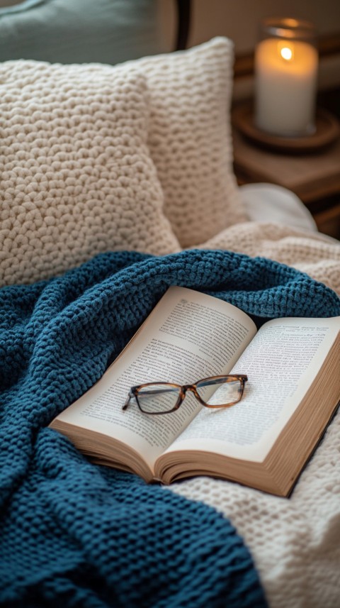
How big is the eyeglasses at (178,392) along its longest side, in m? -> 0.138 m
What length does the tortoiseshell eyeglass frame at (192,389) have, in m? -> 0.137 m
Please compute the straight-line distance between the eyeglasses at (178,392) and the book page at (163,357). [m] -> 0.057 m
